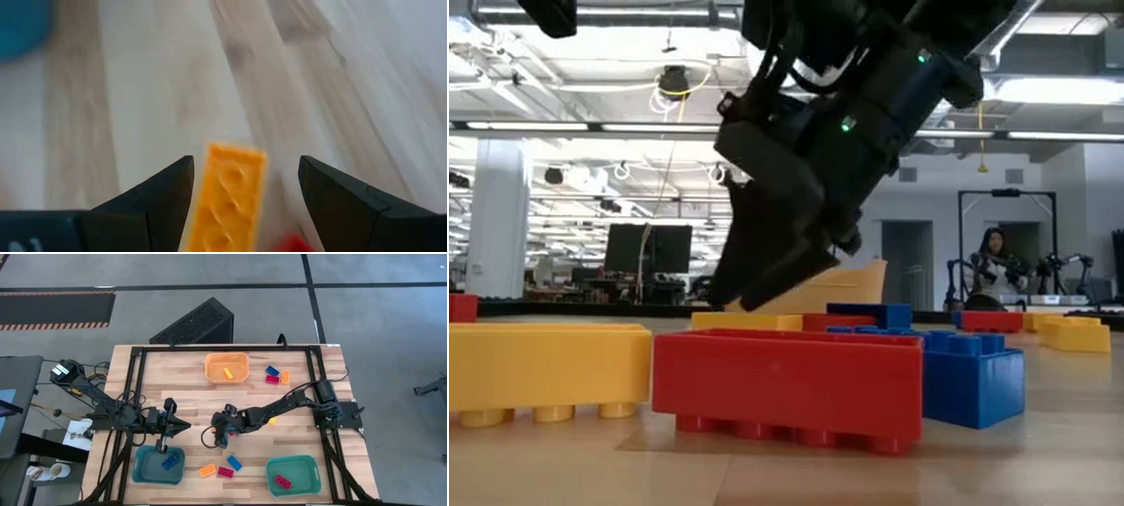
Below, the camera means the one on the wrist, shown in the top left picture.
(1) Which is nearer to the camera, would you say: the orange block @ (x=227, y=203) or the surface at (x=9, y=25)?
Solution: The orange block @ (x=227, y=203)
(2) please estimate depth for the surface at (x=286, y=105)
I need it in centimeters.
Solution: 14.1cm
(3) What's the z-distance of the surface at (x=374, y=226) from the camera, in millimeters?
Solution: 59mm
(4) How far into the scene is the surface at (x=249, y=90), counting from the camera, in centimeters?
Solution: 14.5cm
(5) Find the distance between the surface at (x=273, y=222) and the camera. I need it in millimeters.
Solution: 122mm
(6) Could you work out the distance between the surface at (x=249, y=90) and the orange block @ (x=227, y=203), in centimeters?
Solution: 7.4cm
